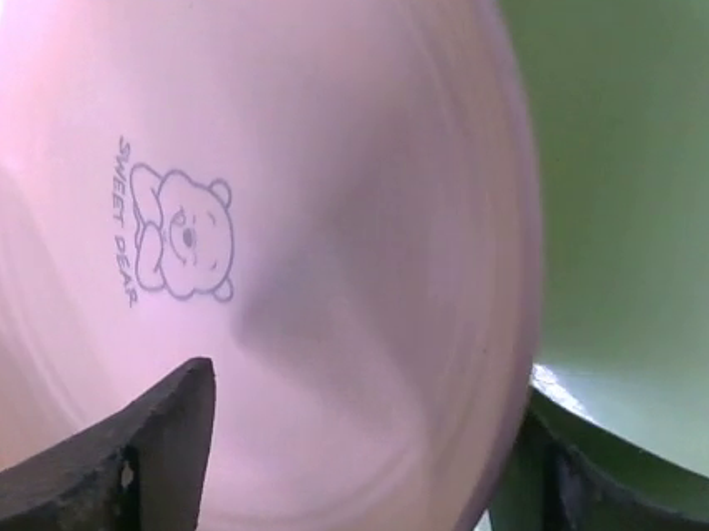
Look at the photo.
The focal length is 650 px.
The z-distance from the camera to the point at [225, 198] is 14.2 cm.
The estimated depth of the point at [227, 395] from the camera is 15.4 cm.
Depth comparison of the point at [604, 283] and the point at [65, 513]: the farther is the point at [604, 283].
The Euclidean distance from the point at [227, 395] to the point at [225, 198] measures 4.7 cm.
Of the pair the point at [112, 92] and the point at [147, 443], the one farther out is the point at [112, 92].
The picture puts the point at [618, 263] at a depth of 13.9 cm.
